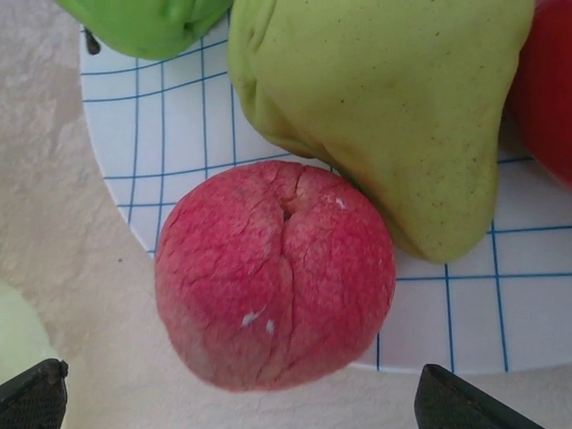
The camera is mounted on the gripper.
The horizontal direction the green fruit near (387, 90) must move in the image to reach the red fruit near (276, 259) is left.
Considering only the image's vertical axis, the way the red fruit near (276, 259) lies from the green fruit near (387, 90) is down.
With respect to the red fruit near (276, 259), the blue grid near (98, 75) is positioned to the left in the frame.
Pushing the blue grid near (98, 75) to the green fruit near (387, 90) moves it, in depth from the camera, closer
Along the image's vertical axis, the blue grid near (98, 75) is displaced from the red fruit near (276, 259) in this direction: up.
Against the blue grid near (98, 75), in depth from the camera, the red fruit near (276, 259) is closer.
